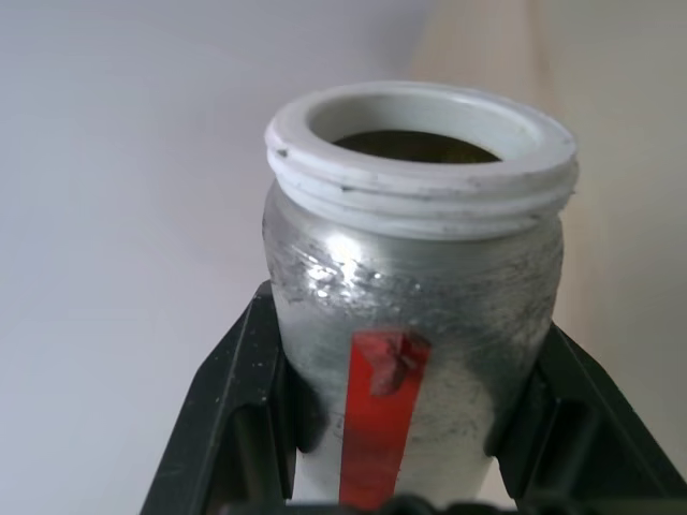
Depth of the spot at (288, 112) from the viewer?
Roughly 6.1 centimetres

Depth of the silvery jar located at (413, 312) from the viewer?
Roughly 5.4 centimetres

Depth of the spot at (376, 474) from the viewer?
Roughly 6.7 centimetres

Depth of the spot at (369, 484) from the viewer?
Roughly 6.9 centimetres

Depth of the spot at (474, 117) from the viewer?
Roughly 6.4 centimetres

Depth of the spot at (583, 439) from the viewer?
Roughly 6.1 centimetres

